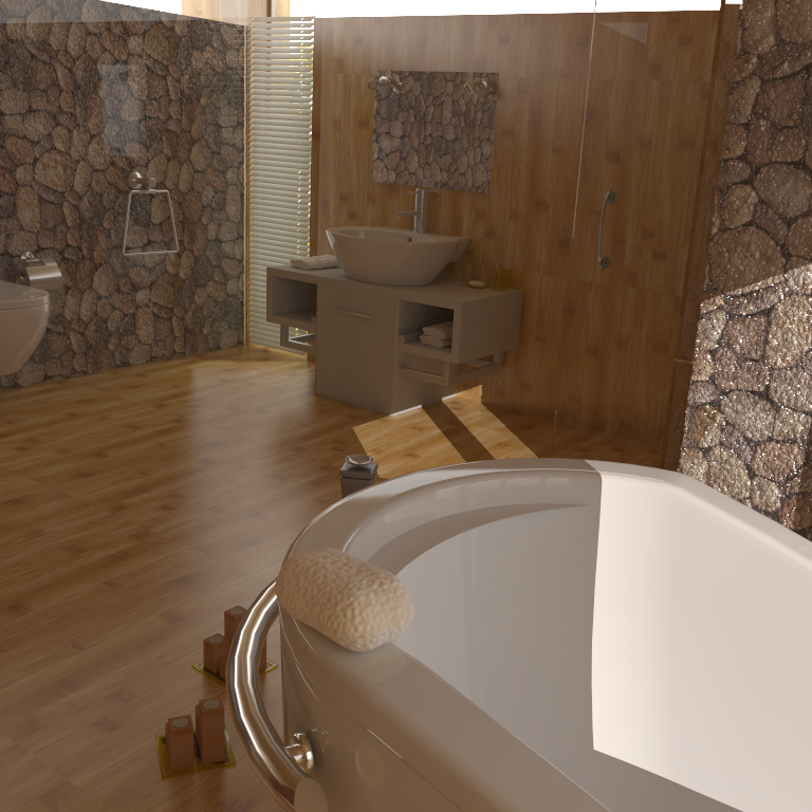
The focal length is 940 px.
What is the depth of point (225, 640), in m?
2.116
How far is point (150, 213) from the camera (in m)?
4.476
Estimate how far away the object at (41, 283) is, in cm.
413.9
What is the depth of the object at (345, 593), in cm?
104.0
